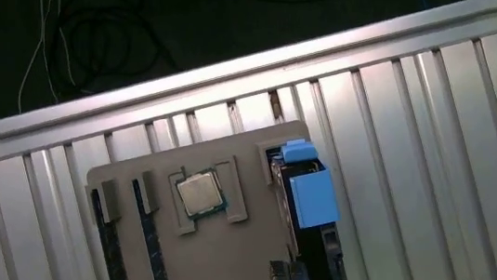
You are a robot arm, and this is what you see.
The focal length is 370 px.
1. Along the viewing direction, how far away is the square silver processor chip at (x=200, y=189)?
32.3 cm, roughly.
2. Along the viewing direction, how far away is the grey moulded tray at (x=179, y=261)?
33.4 cm, roughly.
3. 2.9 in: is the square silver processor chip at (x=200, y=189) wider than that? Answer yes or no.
no
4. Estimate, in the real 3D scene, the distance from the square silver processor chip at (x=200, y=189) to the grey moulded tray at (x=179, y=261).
About 7.2 cm apart.
